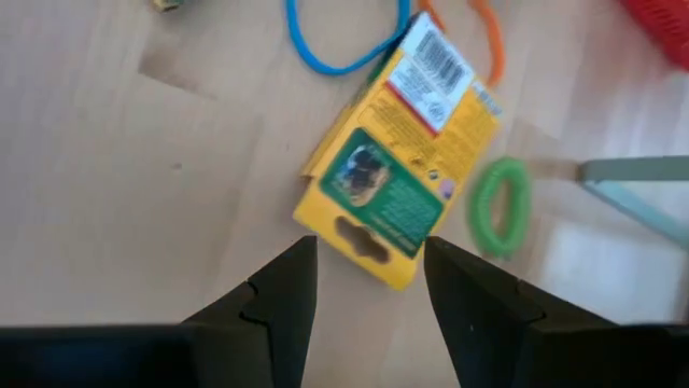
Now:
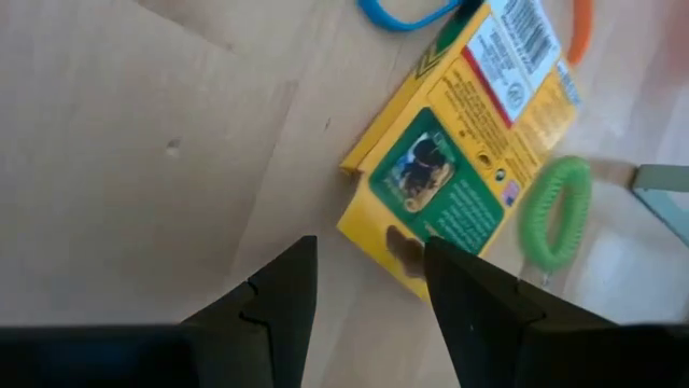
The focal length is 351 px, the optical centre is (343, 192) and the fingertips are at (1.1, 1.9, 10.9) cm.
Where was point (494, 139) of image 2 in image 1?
[422, 147]
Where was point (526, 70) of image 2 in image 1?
[444, 92]
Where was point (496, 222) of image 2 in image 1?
[437, 213]
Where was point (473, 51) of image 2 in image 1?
[393, 83]
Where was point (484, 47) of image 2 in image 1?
[403, 79]
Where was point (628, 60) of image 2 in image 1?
[550, 76]
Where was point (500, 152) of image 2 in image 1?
[429, 157]
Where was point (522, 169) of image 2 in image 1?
[453, 169]
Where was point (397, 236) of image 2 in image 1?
[345, 224]
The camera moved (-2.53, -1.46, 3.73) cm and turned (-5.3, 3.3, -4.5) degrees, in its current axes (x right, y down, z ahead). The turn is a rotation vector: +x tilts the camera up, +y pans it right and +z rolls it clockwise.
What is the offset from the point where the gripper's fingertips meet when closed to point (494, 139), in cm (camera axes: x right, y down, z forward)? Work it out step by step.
In image 1: (422, 147)
Lens distortion: small
Corrected for the turn = (422, 147) rotated by (5.3, -3.3, 4.5) degrees = (407, 120)
Disparity in x = 407 - 494 = -87 px
Pixels from centre = 407 - 343 = 64 px
Depth = (focal length * move right - pixels from centre * move ahead) / disparity = (351 * (-2.53) - 64 * 3.73) / (-87) = (-888.03 - 238.72) / (-87) = -1126.75 / (-87) = 13.0 cm
Right of the camera = (x - centre x) * depth / focal length = (494 - 343) * 13.0 / 351 = 5.6 cm
Down from the camera = (y - centre y) * depth / focal length = (139 - 192) * 13.0 / 351 = -2.0 cm
Offset = (right, down, depth) - fingertips = (5.6, -2.0, 13.0) - (1.1, 1.9, 10.9) = (4.5, -3.9, 2.1) cm
Between the fingers? no
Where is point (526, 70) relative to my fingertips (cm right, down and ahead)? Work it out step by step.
In image 1: (444, 92)
Lens distortion: small
Corrected for the turn = (444, 92) rotated by (5.3, -3.3, 4.5) degrees = (434, 65)
Disparity in x = 434 - 526 = -92 px
Pixels from centre = 434 - 343 = 91 px
Depth = (focal length * move right - pixels from centre * move ahead) / disparity = (351 * (-2.53) - 91 * 3.73) / (-92) = (-888.03 - 339.43) / (-92) = -1227.46 / (-92) = 13.3 cm
Right of the camera = (x - centre x) * depth / focal length = (526 - 343) * 13.3 / 351 = 6.9 cm
Down from the camera = (y - centre y) * depth / focal length = (70 - 192) * 13.3 / 351 = -4.6 cm
Offset = (right, down, depth) - fingertips = (6.9, -4.6, 13.3) - (1.1, 1.9, 10.9) = (5.8, -6.5, 2.4) cm
Between the fingers? no
